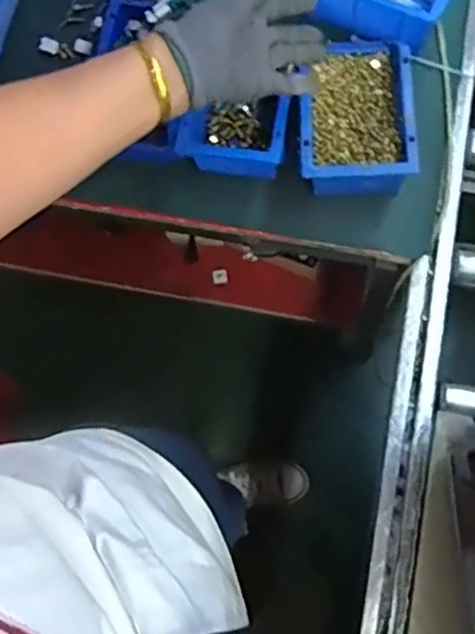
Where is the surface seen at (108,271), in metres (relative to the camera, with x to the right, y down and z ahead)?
(-0.220, -0.083, 1.163)

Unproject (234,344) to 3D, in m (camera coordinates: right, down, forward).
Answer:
(-0.003, 0.054, 1.405)

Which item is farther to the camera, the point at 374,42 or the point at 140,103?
the point at 374,42

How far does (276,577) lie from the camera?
1.355 meters

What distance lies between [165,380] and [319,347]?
12.98 inches

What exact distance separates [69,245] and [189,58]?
0.732m

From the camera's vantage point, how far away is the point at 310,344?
137.3 centimetres

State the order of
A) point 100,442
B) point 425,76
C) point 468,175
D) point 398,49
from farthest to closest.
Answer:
point 468,175, point 425,76, point 398,49, point 100,442

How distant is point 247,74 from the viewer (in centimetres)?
52.1

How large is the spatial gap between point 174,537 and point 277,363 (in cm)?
91.7

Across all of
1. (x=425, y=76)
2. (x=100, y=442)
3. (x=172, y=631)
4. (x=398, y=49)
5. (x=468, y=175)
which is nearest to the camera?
(x=172, y=631)

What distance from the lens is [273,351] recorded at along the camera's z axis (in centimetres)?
139.0

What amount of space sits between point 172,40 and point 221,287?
0.682 meters

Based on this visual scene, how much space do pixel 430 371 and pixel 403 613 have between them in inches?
8.93

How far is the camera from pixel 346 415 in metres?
1.364

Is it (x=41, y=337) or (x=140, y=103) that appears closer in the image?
(x=140, y=103)

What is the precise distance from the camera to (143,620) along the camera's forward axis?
384mm

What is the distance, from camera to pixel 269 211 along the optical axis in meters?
0.707

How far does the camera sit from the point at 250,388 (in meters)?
1.405

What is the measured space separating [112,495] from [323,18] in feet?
1.763

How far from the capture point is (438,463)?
0.653 m

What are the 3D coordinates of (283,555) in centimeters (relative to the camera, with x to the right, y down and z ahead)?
(9.7, 47.1, 136.3)

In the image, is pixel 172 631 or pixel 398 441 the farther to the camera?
pixel 398 441
